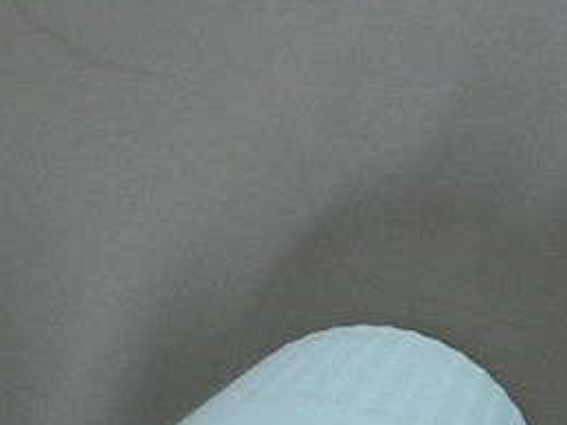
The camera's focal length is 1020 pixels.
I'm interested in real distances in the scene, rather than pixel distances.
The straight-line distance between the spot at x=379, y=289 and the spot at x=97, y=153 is 2.8 in.
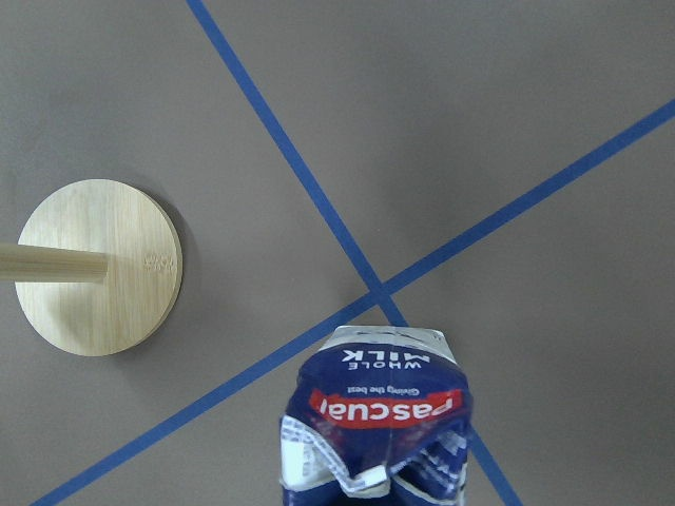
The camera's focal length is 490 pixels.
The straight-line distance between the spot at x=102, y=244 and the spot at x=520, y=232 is 11.5 in.
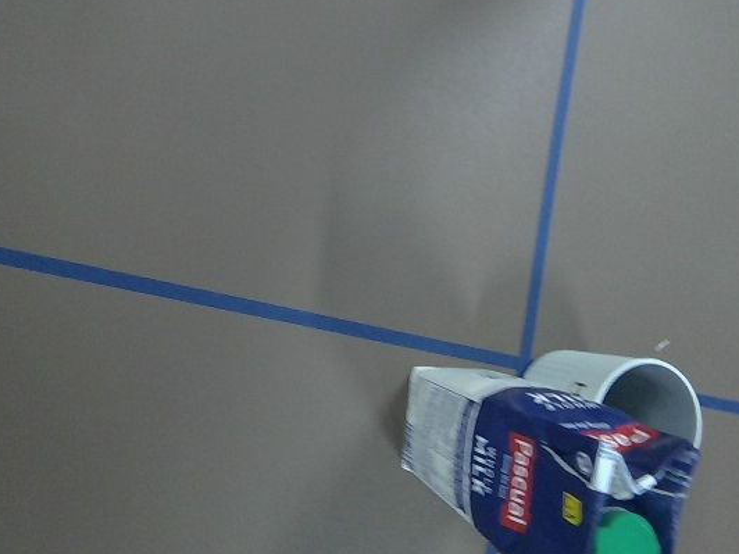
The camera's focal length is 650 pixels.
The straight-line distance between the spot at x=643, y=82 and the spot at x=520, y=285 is 7.5 in.
